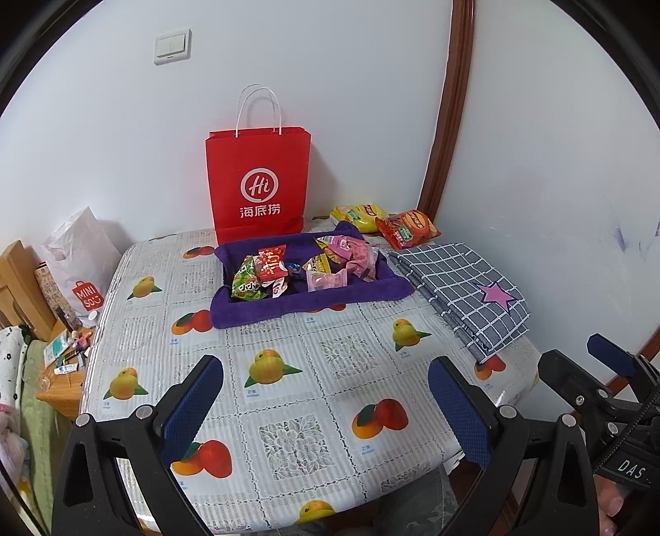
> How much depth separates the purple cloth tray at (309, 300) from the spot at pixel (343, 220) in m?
by 0.201 m
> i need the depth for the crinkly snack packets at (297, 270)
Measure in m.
I'd say 0.483 m.
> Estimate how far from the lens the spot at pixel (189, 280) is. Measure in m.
That's 0.487 m.
